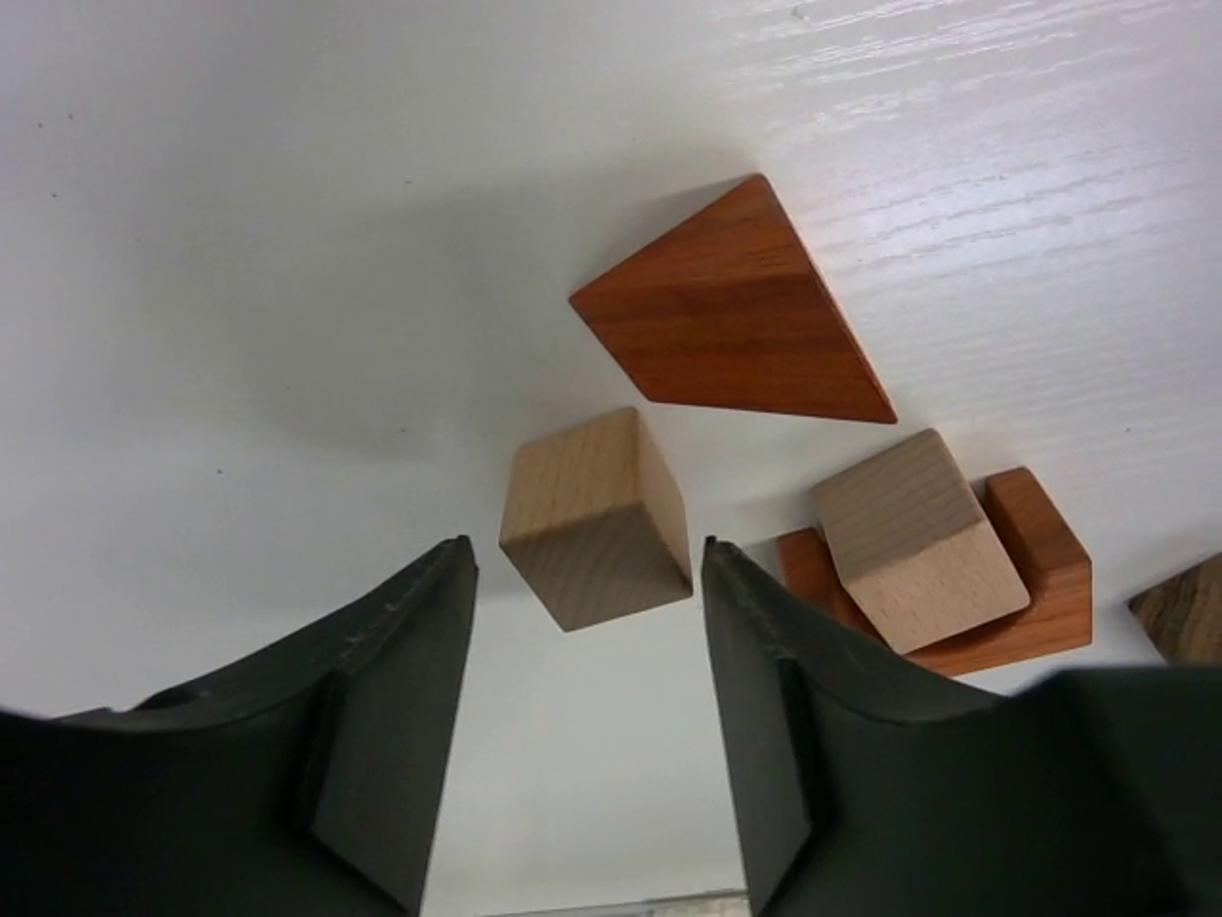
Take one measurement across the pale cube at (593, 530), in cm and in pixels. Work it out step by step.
Real size ≈ 4.1 cm
Endpoints: (558, 433), (624, 616)
Size in pixels = √((624 - 558)² + (616 - 433)²) = 195 px
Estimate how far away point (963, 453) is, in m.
0.166
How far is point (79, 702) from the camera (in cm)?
22.4
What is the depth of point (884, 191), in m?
0.130
